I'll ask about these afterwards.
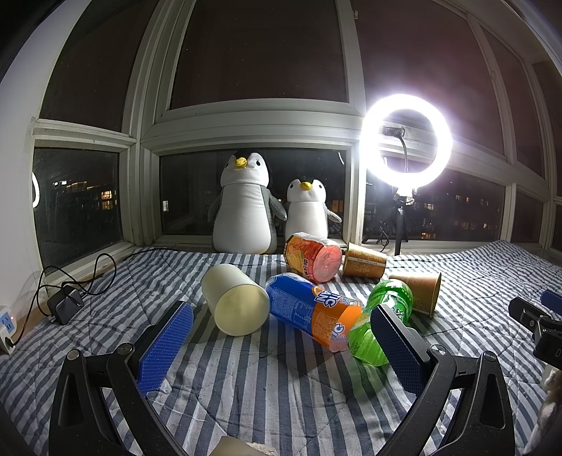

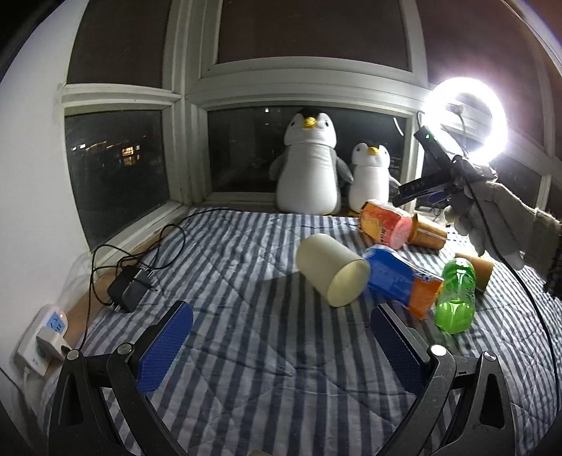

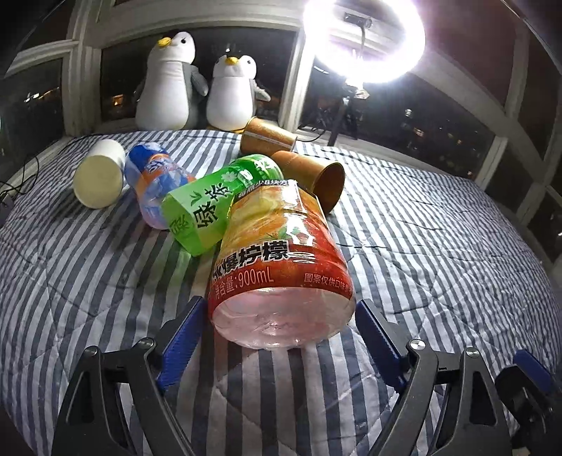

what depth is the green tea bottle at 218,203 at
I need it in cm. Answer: 16.6 cm.
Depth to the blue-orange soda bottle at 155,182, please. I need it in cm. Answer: Roughly 16.4 cm from the viewpoint.
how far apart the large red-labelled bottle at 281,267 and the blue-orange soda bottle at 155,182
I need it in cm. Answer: 14.8 cm
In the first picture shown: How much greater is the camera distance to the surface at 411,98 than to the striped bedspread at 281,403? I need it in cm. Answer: Roughly 23.0 cm farther from the camera.
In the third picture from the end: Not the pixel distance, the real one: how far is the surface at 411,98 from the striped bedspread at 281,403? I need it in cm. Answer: It's about 64.4 cm.
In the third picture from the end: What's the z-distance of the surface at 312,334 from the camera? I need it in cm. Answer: 22.9 cm.
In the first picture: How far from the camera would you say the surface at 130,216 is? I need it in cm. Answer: Close to 60.5 cm.
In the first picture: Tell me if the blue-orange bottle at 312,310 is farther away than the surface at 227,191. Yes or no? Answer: No.
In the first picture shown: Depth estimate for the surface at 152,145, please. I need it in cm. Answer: It's 57.8 cm away.
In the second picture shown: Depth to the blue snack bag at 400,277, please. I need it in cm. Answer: It's about 25.3 cm away.
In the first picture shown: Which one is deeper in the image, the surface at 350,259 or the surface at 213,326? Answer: It would be the surface at 350,259.
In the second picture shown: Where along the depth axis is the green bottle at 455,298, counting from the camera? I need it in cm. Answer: 19.7 cm or so.
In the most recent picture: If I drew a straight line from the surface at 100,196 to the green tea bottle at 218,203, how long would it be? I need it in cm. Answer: approx 18.7 cm
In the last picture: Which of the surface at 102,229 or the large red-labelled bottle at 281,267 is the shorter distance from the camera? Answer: The nearer one is the large red-labelled bottle at 281,267.
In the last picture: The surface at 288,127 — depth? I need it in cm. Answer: Approximately 54.5 cm.
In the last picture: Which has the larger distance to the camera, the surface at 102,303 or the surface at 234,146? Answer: I'd go with the surface at 234,146.
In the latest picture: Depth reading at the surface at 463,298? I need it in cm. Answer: Roughly 20.1 cm from the viewpoint.
